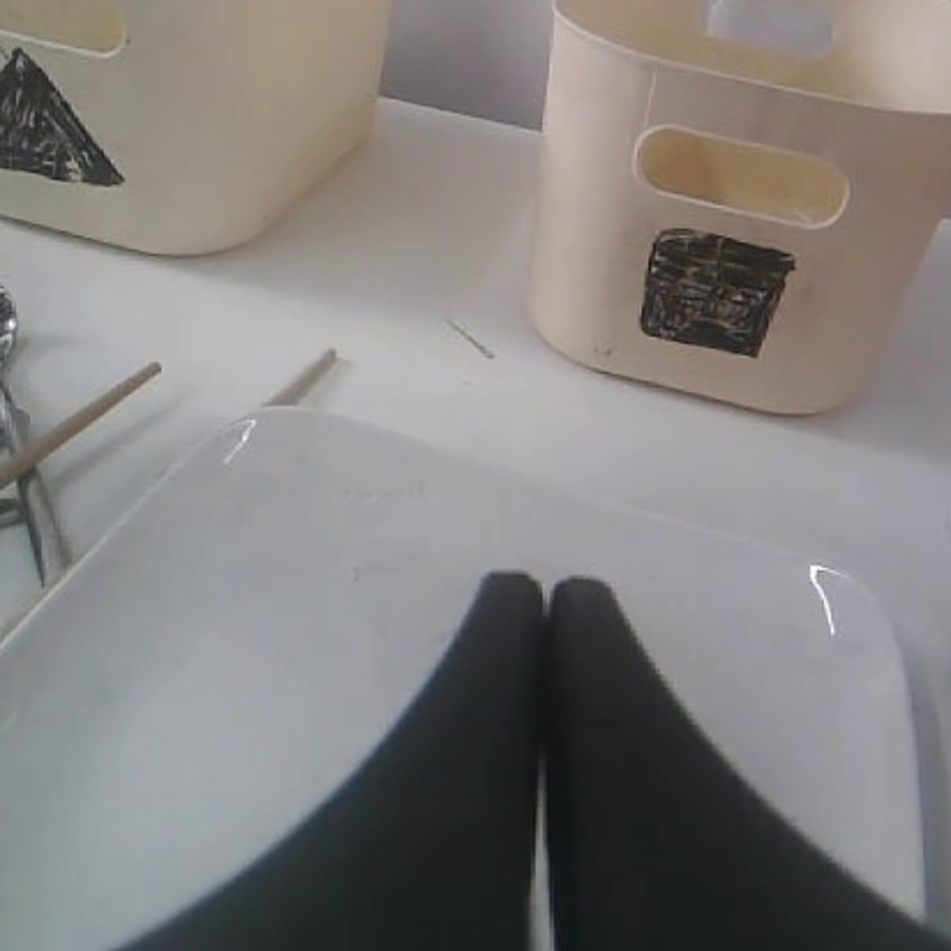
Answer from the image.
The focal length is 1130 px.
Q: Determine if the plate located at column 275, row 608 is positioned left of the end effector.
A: yes
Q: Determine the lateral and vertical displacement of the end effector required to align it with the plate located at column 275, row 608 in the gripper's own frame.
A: left: 7.9 cm, down: 12.2 cm
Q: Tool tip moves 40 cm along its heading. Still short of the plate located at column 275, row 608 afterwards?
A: no
